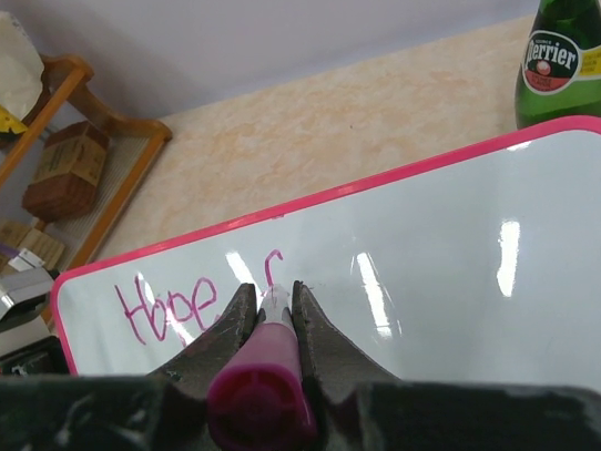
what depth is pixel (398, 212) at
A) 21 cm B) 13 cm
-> A) 21 cm
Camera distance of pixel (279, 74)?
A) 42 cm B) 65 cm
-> B) 65 cm
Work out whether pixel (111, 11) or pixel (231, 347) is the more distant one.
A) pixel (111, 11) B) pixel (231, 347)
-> A) pixel (111, 11)
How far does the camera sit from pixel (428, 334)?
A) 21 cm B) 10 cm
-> A) 21 cm
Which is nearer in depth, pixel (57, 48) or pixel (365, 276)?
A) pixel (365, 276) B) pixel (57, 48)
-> A) pixel (365, 276)
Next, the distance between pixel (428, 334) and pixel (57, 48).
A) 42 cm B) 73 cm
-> B) 73 cm
